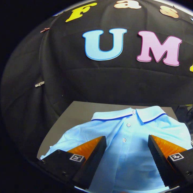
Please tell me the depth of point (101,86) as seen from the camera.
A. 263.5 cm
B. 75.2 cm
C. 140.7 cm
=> B. 75.2 cm
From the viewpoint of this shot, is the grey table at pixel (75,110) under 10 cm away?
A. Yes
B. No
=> B. No
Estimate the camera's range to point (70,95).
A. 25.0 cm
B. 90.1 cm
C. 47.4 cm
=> B. 90.1 cm
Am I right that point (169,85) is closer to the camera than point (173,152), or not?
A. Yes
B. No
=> B. No
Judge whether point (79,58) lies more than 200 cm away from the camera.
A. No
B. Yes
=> A. No
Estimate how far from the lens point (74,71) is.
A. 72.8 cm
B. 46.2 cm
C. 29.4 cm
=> A. 72.8 cm
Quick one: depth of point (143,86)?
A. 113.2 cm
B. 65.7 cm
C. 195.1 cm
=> B. 65.7 cm
